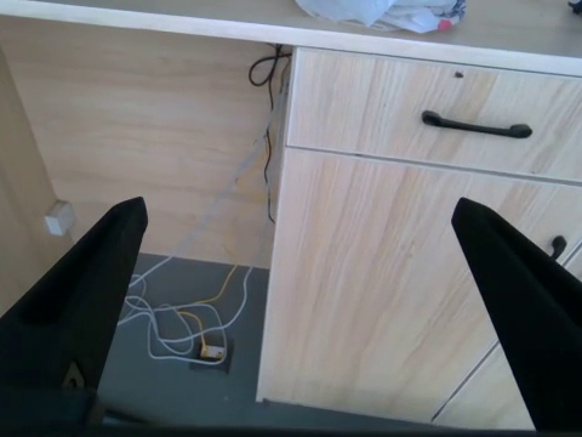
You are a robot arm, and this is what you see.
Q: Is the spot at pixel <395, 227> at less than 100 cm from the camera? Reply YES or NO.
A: YES
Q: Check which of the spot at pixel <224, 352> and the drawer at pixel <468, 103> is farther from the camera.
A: spot at pixel <224, 352>
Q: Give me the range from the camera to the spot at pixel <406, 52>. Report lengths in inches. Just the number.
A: 17.7
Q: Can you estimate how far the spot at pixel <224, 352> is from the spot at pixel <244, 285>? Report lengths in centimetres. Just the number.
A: 23.7
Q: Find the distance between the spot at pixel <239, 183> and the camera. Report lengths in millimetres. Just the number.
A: 1175
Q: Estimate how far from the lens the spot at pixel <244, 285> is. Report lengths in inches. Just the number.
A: 52.5
